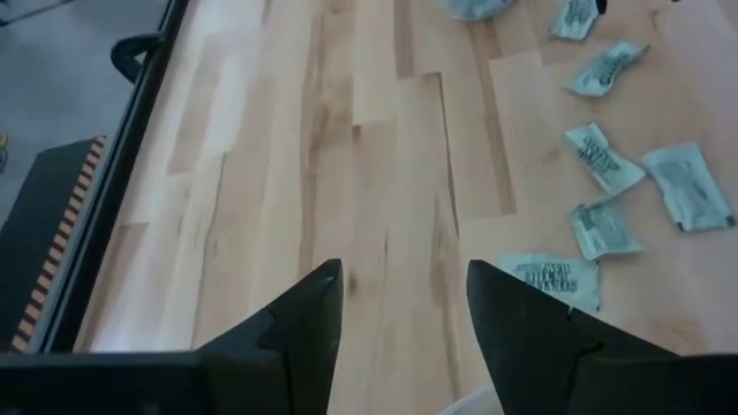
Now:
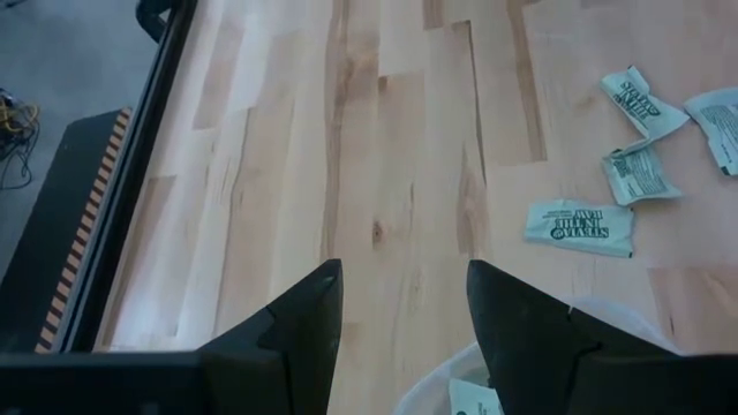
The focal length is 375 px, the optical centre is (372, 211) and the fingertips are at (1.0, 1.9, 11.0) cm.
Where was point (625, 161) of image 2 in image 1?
[589, 215]
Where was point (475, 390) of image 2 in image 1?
out of view
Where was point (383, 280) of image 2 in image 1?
[358, 335]
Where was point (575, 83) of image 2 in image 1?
[540, 136]
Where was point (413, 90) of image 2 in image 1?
[386, 139]
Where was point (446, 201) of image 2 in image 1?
[420, 252]
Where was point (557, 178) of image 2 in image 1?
[526, 231]
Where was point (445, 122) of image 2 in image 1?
[418, 173]
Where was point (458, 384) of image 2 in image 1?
out of view
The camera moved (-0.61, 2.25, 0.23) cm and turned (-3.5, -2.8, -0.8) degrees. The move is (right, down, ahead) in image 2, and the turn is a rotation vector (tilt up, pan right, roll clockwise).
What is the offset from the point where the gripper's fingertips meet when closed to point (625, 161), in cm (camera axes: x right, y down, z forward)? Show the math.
In image 1: (589, 215)
Lens distortion: small
Without the rotation = (589, 215) rotated by (3.5, 2.8, 0.8) degrees = (615, 195)
Disparity in y = 195 - 161 = 34 px
Pixels from centre = 195 - 211 = -16 px
Depth = (focal length * move down - pixels from centre * move ahead) / disparity = (375 * 2.25 - (-16) * 0.23) / 34 = (843.75 - (-3.68)) / 34 = 847.43 / 34 = 24.9 cm
Right of the camera: about 17.0 cm
Down from the camera: about -3.3 cm
From the fingertips = (right, down, depth) - fingertips = (17.0, -3.3, 24.9) - (1.0, 1.9, 11.0) = (16.0, -5.2, 13.9) cm
If I closed now, would that point be between the fingertips? no
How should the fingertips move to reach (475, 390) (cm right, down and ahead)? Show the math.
In image 1: out of view, so can't triangulate
Estimated depth: about 20.0 cm
Right of the camera = (x - centre x) * depth / focal length = (475 - 372) * 20.0 / 375 = 5.5 cm
Down from the camera = (y - centre y) * depth / focal length = (390 - 211) * 20.0 / 375 = 9.5 cm
From the fingertips = (right, down, depth) - fingertips = (5.5, 9.5, 20.0) - (1.0, 1.9, 11.0) = (4.5, 7.6, 9.0) cm
If I closed now, would that point be between the fingertips? no
